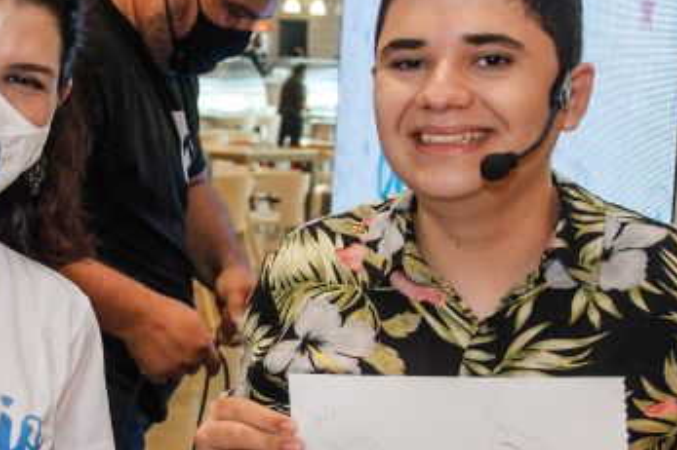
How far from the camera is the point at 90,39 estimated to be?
238 cm

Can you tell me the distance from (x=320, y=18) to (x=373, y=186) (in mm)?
18928

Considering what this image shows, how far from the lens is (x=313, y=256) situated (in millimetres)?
1371

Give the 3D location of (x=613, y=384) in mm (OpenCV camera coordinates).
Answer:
(231, 136, 1192)

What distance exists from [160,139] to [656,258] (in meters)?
1.35

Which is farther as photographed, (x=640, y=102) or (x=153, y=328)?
(x=640, y=102)

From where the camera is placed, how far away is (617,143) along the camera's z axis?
2.99 m

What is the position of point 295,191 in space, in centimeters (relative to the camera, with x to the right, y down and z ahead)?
(-29, -22, 939)

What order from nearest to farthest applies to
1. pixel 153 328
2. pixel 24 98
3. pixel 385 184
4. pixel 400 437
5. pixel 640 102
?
1. pixel 400 437
2. pixel 24 98
3. pixel 153 328
4. pixel 640 102
5. pixel 385 184

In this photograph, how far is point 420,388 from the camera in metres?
1.18

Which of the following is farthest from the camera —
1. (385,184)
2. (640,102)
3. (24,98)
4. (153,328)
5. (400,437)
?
(385,184)

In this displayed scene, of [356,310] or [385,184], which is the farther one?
[385,184]

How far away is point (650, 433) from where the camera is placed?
127cm

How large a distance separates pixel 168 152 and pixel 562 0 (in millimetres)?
1313

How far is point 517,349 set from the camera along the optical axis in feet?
4.19

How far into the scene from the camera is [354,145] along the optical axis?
5142mm

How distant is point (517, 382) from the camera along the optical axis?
3.86 feet

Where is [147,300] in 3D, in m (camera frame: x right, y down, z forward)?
(-0.32, 0.13, 2.26)

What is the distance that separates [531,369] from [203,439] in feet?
1.00

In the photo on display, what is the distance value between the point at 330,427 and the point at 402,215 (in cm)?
27

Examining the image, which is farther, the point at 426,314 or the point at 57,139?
the point at 57,139

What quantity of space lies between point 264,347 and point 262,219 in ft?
27.9

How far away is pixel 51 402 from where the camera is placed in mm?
1371
